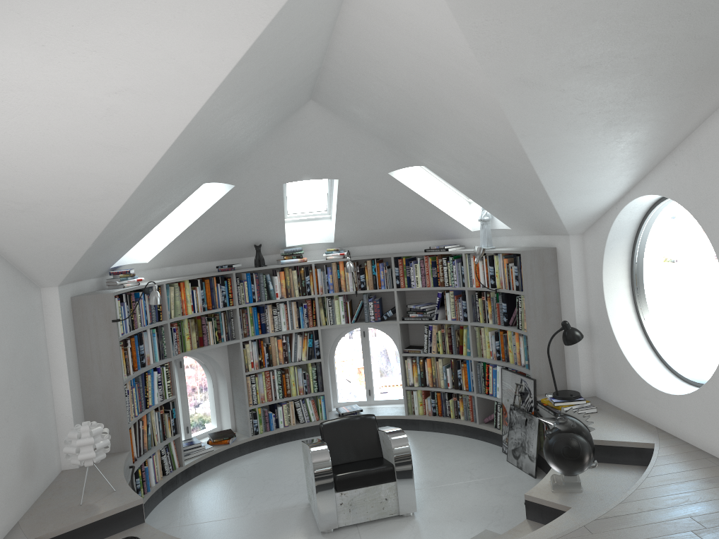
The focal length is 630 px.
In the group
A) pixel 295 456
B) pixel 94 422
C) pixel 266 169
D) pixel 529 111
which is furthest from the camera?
pixel 295 456

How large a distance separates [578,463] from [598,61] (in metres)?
2.55

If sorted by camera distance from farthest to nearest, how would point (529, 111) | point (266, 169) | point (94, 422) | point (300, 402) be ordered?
point (300, 402) > point (266, 169) > point (94, 422) > point (529, 111)

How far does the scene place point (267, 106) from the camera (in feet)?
14.0

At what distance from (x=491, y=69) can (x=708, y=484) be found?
279 cm

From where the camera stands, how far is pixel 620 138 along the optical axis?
398 cm

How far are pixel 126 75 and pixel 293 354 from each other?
16.3ft

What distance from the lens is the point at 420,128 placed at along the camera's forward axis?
462 cm

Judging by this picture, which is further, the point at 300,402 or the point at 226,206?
the point at 300,402

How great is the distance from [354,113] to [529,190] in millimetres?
1550

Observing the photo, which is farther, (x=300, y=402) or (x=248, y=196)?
(x=300, y=402)

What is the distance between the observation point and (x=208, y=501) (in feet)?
19.4

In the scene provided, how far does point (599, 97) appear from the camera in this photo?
11.4 ft

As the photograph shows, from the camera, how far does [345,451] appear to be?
5529 mm

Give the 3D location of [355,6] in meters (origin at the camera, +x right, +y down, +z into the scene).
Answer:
(-0.02, -1.31, 3.08)

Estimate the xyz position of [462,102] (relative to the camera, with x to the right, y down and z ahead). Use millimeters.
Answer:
(604, -981, 3640)

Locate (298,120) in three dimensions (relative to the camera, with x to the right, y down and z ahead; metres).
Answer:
(-0.54, -1.34, 5.57)

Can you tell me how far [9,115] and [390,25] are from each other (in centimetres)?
186

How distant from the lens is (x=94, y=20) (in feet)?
7.93

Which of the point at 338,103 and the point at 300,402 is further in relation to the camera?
the point at 300,402

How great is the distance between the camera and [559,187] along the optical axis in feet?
15.0

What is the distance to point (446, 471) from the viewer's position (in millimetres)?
6074

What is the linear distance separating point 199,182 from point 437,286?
297 centimetres
